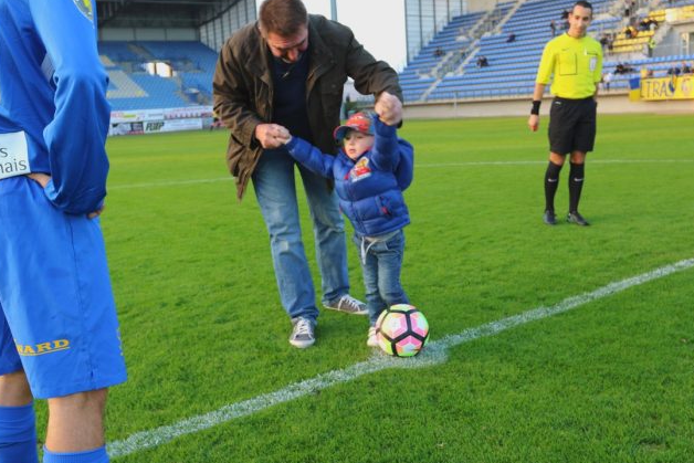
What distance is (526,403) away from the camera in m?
2.85

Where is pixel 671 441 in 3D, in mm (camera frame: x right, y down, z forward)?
(1209, 783, 2491)

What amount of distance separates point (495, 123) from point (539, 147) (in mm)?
13262

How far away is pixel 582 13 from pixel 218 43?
51628 mm

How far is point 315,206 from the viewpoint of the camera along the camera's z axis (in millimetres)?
4125

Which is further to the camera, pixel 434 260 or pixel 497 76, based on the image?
pixel 497 76

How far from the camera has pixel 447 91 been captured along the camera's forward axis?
139 feet

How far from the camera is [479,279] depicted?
484 cm

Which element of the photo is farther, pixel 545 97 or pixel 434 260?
pixel 545 97

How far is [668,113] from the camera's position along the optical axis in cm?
2789

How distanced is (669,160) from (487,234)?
6.25 metres

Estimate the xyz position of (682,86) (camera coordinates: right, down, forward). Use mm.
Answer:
(14298, -6175, 28346)

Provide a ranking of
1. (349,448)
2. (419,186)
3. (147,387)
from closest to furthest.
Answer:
(349,448) → (147,387) → (419,186)

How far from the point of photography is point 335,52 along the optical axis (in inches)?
144

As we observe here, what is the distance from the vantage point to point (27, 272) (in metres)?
1.66

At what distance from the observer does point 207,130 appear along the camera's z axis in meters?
39.5

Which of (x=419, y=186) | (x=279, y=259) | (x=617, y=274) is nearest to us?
(x=279, y=259)

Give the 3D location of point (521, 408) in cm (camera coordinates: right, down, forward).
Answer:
(74, 75, 282)

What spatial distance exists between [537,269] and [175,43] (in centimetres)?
5315

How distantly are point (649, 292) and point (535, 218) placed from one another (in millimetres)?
2821

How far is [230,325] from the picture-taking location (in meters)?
4.13

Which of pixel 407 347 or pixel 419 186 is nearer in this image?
pixel 407 347

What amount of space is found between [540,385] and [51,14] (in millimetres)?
2478
